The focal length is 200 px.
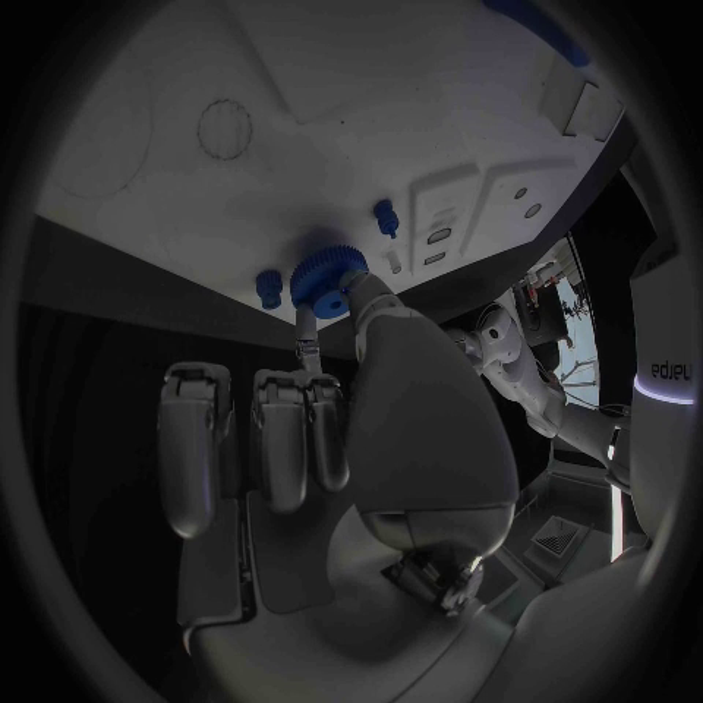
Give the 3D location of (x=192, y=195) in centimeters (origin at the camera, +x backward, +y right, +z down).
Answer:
(-6.7, -7.7, -6.2)

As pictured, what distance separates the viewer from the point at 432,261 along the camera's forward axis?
19.8 cm

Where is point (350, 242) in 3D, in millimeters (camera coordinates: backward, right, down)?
(-150, 3, -70)

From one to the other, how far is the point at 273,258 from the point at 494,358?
0.382 meters

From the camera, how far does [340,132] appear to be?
7.0cm

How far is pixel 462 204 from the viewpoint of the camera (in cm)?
12.5

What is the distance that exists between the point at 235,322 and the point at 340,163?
190mm

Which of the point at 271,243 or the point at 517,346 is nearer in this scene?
the point at 271,243

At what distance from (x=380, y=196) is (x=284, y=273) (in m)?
0.089

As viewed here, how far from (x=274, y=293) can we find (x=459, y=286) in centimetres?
34.2

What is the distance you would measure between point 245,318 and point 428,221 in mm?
205

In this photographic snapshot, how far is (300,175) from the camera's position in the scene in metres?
0.085

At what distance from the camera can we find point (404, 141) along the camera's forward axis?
3.14 inches

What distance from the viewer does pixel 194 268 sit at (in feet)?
0.356

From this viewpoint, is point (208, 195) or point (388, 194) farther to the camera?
point (388, 194)

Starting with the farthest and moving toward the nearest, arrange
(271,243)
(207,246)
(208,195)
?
(271,243)
(207,246)
(208,195)

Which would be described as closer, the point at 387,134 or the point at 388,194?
the point at 387,134

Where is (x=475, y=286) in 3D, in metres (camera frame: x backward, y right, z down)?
(-0.366, 0.276, -0.113)

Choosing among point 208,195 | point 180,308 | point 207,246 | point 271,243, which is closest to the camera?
point 208,195

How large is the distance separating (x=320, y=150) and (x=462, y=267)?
0.863ft

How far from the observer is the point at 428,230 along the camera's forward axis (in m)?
0.147

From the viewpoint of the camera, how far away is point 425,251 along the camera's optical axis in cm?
17.5

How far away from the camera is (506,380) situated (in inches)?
13.46
